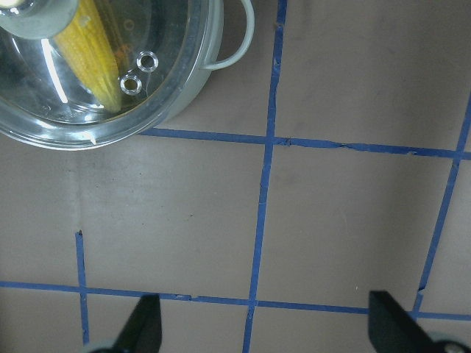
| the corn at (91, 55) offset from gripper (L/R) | 14.7 cm to the left. |
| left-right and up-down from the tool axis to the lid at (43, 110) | 18.6 cm to the left / 10.0 cm up. |
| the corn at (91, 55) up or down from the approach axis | Up. |
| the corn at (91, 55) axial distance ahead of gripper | 17.2 cm. |
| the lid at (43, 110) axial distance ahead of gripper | 15.8 cm. |
